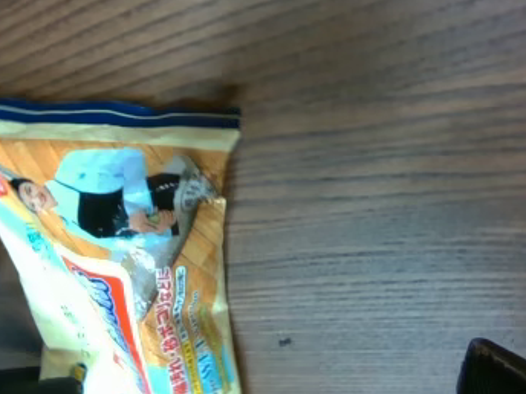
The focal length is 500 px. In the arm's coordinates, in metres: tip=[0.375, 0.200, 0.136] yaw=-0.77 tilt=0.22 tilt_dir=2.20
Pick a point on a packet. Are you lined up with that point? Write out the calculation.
Packet: pixel (97, 173)
Spot straight below the gripper: (288, 144)
Gap right in the image ≈ -0.080 m
Gap up in the image ≈ -0.009 m
Image right, in the arm's axes = (cos(yaw), sin(yaw)) = (cos(-0.77), sin(-0.77)) = (0.718, -0.696)
Image up, in the arm's axes = (-sin(yaw), cos(yaw)) = (0.696, 0.718)
Move = gap right · image right + gap up · image up = -0.080 · (0.718, -0.696) + (-0.009) · (0.696, 0.718) = (-0.064, 0.049) m
New position = tip + move = (0.375, 0.200) + (-0.064, 0.049) = (0.311, 0.249) m
Distance to move = √((-0.064)² + 0.049²) = 0.081 m
Lined up (within 0.02 m)? 0.081 ≥ 0.02, so no
